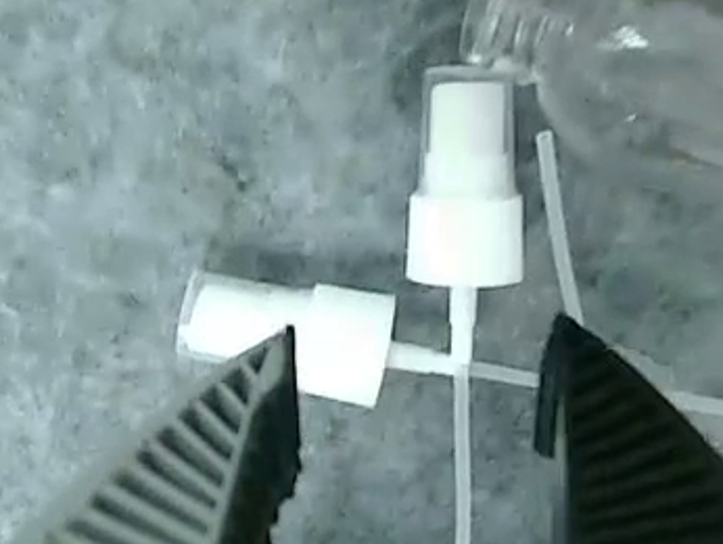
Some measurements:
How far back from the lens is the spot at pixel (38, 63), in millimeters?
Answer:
194 millimeters
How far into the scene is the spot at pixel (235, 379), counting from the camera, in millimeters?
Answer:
124 millimeters
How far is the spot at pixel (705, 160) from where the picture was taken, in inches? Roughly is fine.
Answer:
7 inches
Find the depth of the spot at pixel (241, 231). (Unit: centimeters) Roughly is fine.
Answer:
20 centimeters
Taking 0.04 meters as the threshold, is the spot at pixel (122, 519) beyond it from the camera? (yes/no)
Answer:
yes
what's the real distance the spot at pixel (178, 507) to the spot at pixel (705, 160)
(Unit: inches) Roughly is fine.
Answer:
5 inches
